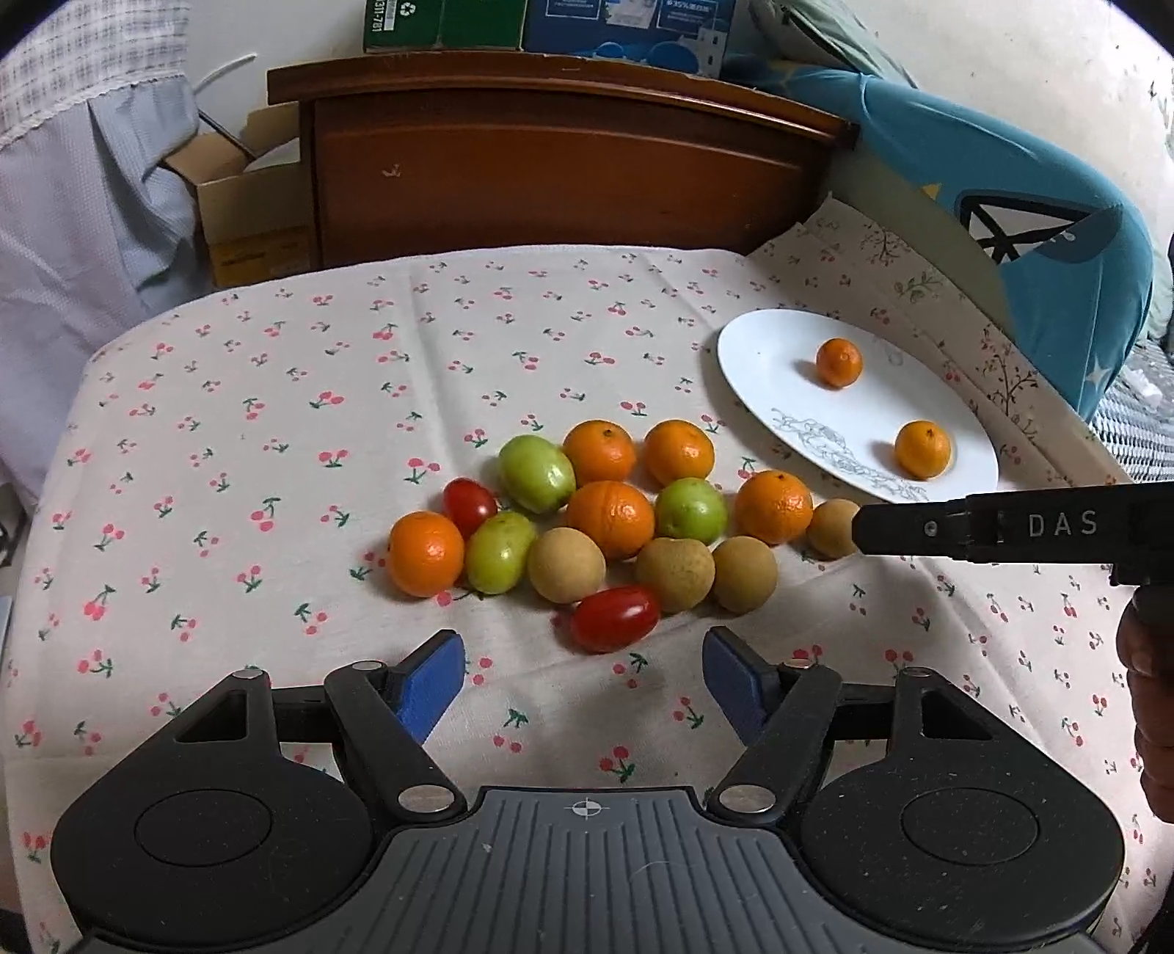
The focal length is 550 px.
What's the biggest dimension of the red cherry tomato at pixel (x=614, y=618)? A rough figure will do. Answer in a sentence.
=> I'd say 31mm.
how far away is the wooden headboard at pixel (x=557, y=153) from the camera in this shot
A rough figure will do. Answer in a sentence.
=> I'd say 364mm.
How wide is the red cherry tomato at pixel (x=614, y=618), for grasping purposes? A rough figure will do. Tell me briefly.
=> 20mm
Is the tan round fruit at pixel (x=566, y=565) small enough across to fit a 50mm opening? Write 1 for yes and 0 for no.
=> 1
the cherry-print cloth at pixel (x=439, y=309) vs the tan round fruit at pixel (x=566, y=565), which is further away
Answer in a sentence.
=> The cherry-print cloth sits farther back.
